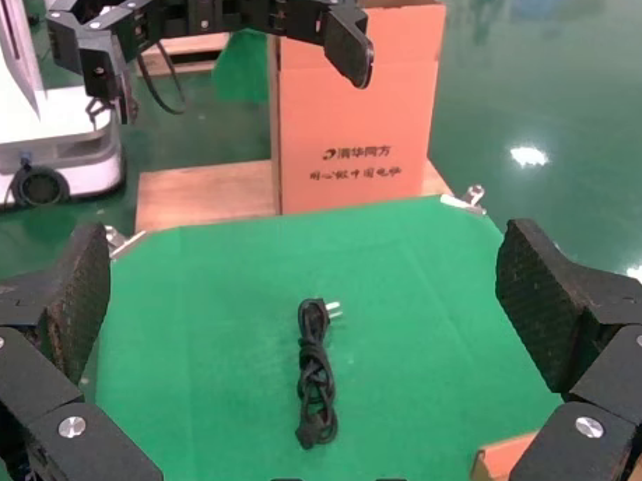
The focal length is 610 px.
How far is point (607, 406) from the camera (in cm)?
8.4
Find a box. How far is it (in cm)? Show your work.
Location: (348, 132)
Edge pixels: (270, 96), (434, 91)
Apparent size = √((434 - 270)² + (96 - 91)²) = 164 px
Physical size ≈ 37.9 cm
Distance = focal length · physical size / apparent size = 610 · 37.9 / 164 = 141.0 cm
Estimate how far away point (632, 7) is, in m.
3.379
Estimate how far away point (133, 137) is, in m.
2.455
